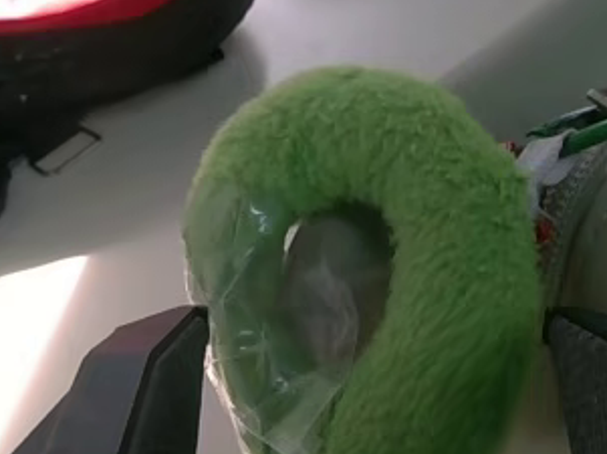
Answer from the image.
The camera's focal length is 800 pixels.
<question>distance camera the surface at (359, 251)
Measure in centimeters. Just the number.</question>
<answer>12</answer>
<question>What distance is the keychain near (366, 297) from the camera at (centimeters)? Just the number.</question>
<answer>11</answer>
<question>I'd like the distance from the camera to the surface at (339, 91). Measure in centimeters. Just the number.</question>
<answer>11</answer>
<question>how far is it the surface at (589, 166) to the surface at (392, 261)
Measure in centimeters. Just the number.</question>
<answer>3</answer>
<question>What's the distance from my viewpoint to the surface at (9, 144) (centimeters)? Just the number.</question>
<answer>38</answer>
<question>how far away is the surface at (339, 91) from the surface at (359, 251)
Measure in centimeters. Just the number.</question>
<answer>2</answer>
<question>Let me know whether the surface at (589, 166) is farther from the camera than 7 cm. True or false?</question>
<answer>true</answer>
